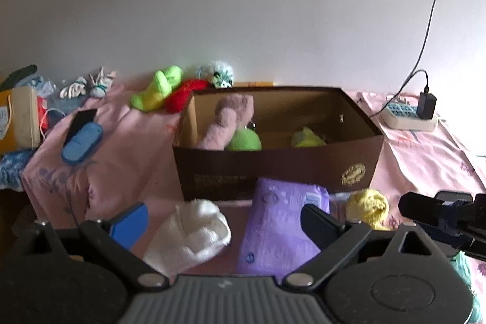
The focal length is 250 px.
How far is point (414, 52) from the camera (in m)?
0.625
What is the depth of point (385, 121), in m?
0.567
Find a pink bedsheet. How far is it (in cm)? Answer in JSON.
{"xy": [130, 167], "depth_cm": 50.1}
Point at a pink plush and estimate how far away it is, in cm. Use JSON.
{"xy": [221, 130], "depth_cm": 36.5}
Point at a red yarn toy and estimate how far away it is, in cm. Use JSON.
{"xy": [176, 101], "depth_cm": 66.3}
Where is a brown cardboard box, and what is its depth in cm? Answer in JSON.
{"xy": [344, 164], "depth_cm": 34.7}
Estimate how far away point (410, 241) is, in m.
0.076
